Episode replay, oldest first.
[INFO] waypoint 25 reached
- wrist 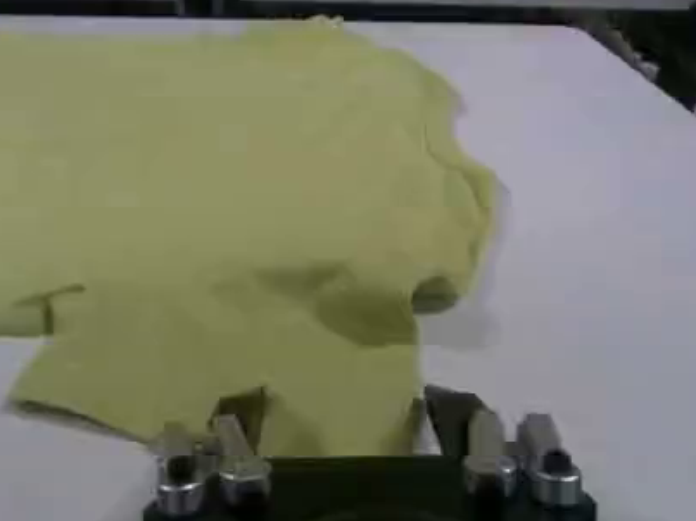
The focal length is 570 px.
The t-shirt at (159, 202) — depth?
13.1 in
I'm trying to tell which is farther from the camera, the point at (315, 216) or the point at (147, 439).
the point at (315, 216)
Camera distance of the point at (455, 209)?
13.5 in
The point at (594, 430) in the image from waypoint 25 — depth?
8.9 in
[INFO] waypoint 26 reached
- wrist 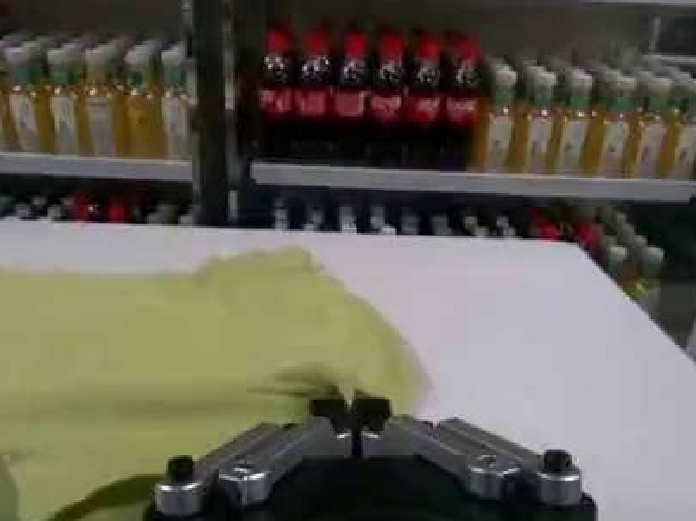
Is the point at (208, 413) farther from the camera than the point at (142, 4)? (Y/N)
N
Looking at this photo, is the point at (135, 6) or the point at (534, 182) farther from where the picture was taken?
the point at (135, 6)
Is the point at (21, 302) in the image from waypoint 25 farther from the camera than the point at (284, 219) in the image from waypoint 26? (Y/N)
N
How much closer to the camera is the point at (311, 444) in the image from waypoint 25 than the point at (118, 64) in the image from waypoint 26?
35.0 in
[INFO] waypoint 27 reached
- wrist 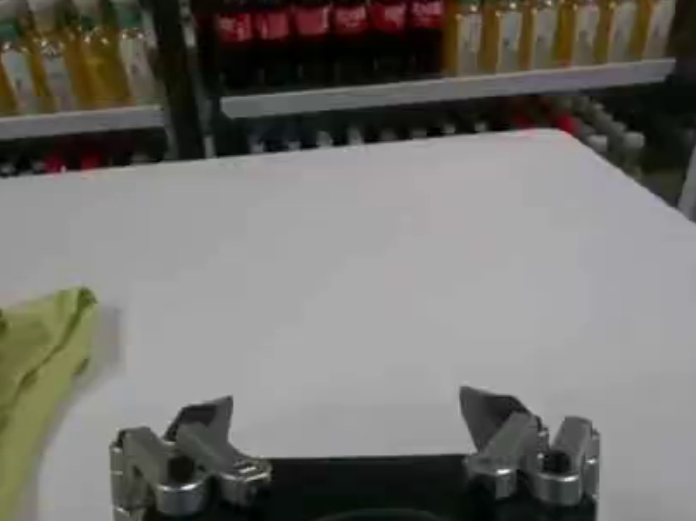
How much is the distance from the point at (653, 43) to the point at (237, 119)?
32.4 in
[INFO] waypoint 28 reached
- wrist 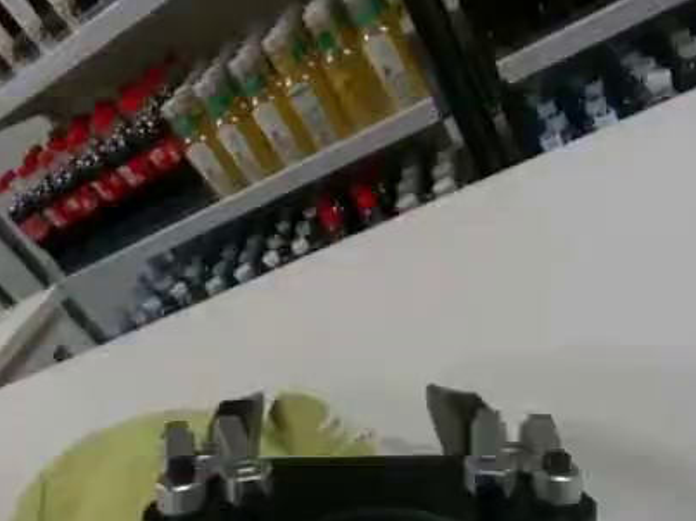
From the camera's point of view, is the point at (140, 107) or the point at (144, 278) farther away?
the point at (144, 278)
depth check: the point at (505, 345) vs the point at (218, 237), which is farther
the point at (218, 237)
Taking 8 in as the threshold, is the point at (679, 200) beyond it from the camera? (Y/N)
Y
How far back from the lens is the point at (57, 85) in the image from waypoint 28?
51.7 in
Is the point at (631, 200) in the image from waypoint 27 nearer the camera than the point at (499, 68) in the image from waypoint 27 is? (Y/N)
Y
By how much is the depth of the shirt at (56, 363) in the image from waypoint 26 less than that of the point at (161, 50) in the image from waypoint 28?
33.1 in
